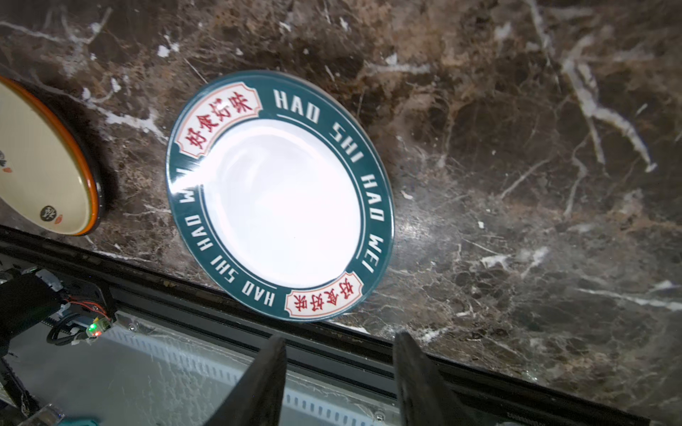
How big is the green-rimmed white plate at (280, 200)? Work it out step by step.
True span ≈ 17.7 cm
Opposite edges: (219, 79), (340, 313)
Span in pixels = sqrt((340 - 219)^2 + (313 - 79)^2) = 263 px
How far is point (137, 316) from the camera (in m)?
0.330
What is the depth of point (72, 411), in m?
0.528
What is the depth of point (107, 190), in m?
0.258
